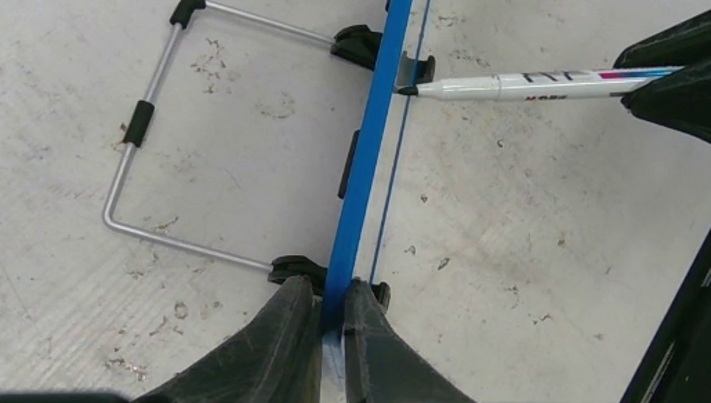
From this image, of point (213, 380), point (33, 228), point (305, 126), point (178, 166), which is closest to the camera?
point (213, 380)

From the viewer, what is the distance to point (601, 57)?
0.487 meters

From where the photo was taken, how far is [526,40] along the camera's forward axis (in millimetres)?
466

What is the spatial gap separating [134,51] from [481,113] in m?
0.235

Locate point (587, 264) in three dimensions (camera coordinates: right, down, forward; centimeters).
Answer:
(16.5, 4.5, 42.5)

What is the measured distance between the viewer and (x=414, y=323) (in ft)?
1.209

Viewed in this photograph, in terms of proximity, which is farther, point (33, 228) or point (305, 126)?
point (305, 126)

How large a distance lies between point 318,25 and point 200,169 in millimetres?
132

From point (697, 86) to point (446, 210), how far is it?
0.678 feet

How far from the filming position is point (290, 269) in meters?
0.349

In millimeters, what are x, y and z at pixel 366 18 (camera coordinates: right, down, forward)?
(8, -128, 423)

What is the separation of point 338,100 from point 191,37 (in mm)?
101

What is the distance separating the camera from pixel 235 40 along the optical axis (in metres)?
0.385

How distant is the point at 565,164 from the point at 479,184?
0.077 metres

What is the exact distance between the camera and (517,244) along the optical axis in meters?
0.409

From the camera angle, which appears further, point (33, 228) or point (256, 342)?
point (33, 228)

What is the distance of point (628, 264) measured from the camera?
1.435ft

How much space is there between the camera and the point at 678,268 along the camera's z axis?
453 mm

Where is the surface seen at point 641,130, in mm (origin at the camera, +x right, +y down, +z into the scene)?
(228, -56, 479)

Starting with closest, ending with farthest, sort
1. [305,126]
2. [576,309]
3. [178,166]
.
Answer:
[178,166]
[305,126]
[576,309]

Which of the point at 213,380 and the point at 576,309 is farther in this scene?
the point at 576,309

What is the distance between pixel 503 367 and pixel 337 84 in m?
0.214

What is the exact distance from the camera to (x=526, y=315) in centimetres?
39.7
